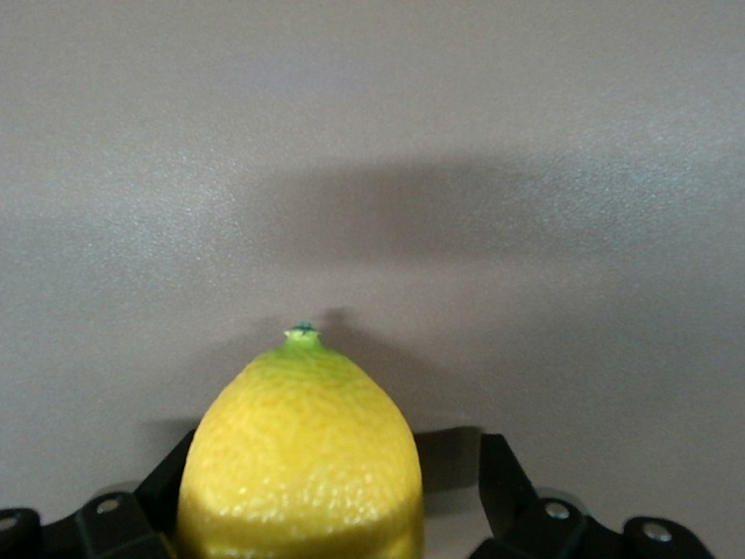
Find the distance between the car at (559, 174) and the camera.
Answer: This photo doesn't show any car.
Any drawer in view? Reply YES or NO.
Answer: NO.
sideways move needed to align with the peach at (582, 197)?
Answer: This image doesn't seem to have a peach in it.
